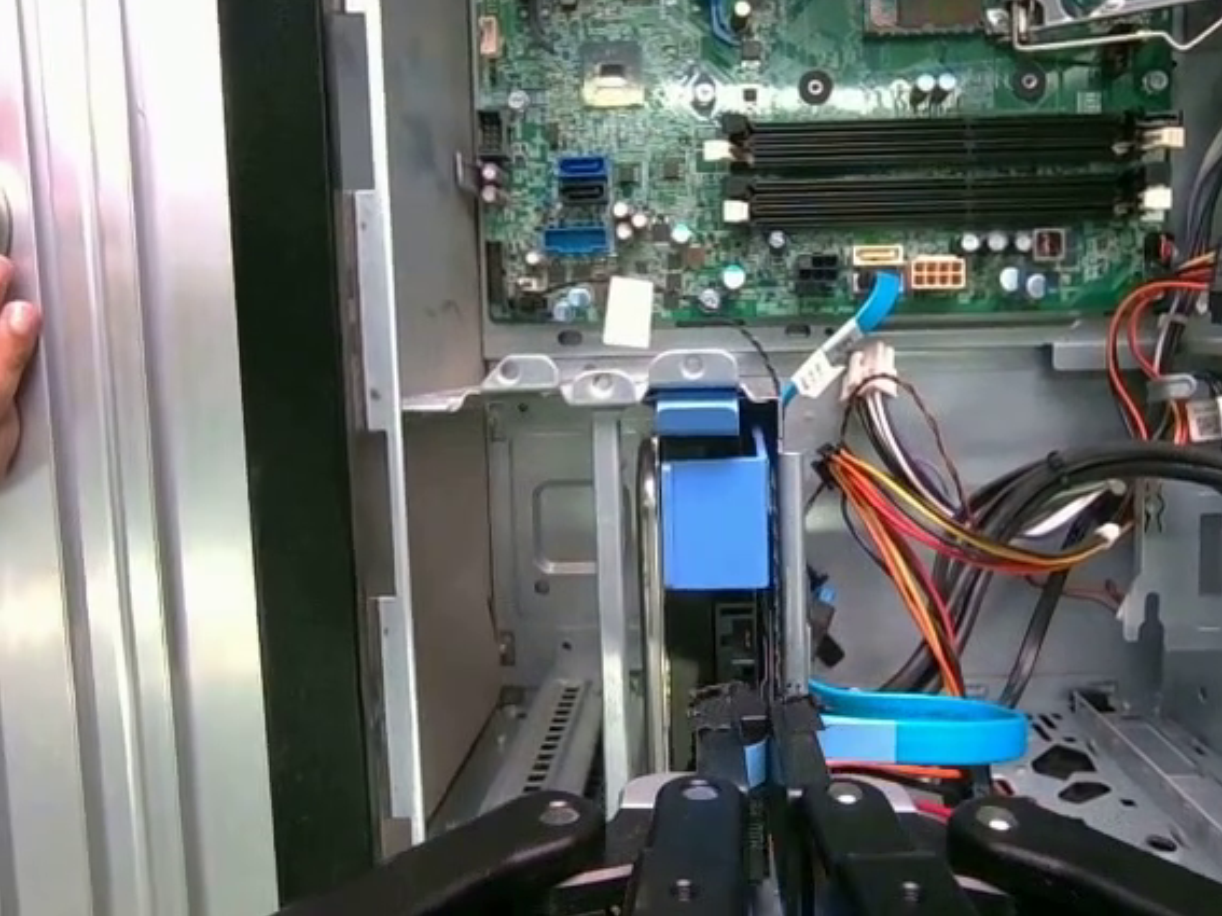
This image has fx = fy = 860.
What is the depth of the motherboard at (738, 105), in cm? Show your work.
Actual span ~ 24.6 cm
Endpoints: (479, 105), (1171, 105)
Apparent span = 1171 - 479 = 692 px
Distance from the camera = focal length * actual span / apparent span = 860 * 24.6 / 692 = 30.6 cm
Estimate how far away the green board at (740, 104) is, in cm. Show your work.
Actual span ~ 24.4 cm
Endpoints: (481, 104), (1169, 104)
Apparent span = 1169 - 481 = 688 px
Distance from the camera = focal length * actual span / apparent span = 860 * 24.4 / 688 = 30.5 cm
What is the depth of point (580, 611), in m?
0.33
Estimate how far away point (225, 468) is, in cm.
33.5
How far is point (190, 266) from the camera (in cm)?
33.0
